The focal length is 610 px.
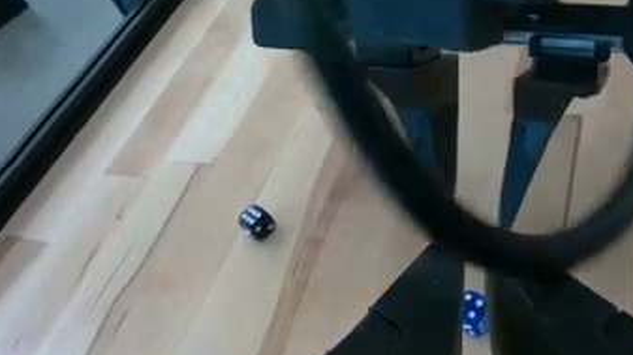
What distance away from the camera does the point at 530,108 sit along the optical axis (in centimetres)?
21.4

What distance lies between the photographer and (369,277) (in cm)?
29.7

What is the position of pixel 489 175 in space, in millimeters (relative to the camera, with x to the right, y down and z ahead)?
(89, -1, 305)

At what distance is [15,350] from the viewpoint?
1.189 feet

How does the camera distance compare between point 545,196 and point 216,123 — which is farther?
point 216,123

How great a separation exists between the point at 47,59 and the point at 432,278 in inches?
114.48

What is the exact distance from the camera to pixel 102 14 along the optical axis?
281.3 cm

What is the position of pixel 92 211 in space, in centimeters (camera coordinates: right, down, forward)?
(-13.8, 2.1, 41.3)

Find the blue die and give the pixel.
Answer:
(474, 312)

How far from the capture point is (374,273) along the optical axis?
0.297 meters

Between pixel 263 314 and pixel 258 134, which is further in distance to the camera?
pixel 258 134

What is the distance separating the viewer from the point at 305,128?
1.261 ft

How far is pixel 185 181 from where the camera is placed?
15.65 inches

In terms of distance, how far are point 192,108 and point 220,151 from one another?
60 mm

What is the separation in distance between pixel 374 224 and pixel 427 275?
23.3 cm

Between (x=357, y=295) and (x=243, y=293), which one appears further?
(x=243, y=293)

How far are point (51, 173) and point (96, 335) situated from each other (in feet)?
0.520

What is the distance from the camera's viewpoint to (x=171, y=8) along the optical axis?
1.803 ft
